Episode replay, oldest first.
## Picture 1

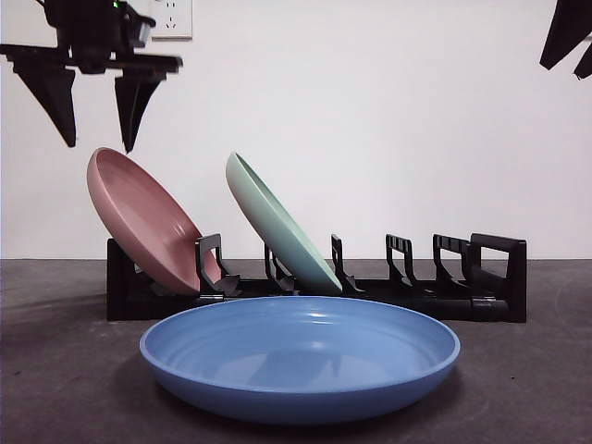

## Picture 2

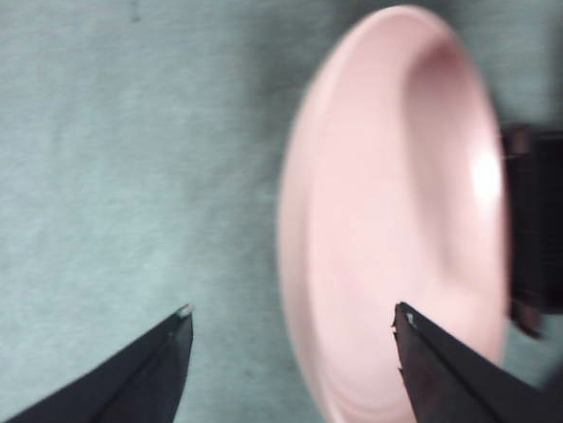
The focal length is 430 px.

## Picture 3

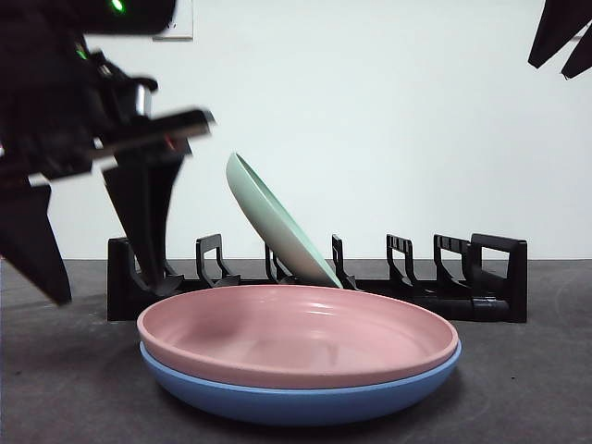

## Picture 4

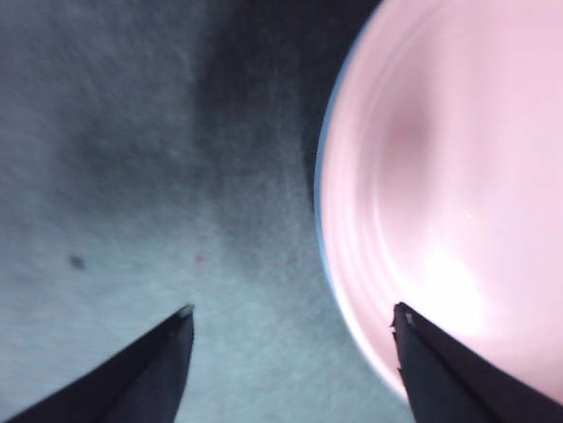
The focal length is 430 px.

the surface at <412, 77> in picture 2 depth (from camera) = 227 mm.
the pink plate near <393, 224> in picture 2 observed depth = 243 mm.
